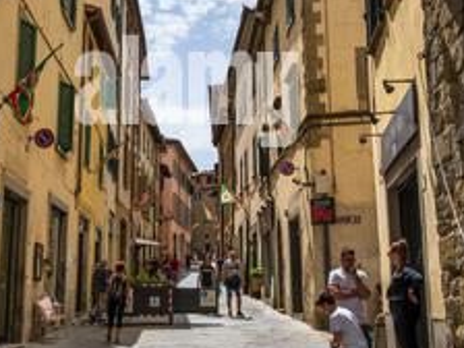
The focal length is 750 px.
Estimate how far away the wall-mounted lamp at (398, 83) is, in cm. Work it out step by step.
Endpoints: (381, 85), (415, 83)
True span ≈ 33.6 cm
Apparent span = √((415 - 381)² + (85 - 83)²) = 34 px
Depth = focal length × true span / apparent span = 750 × 33.6 / 34 = 741.2 cm
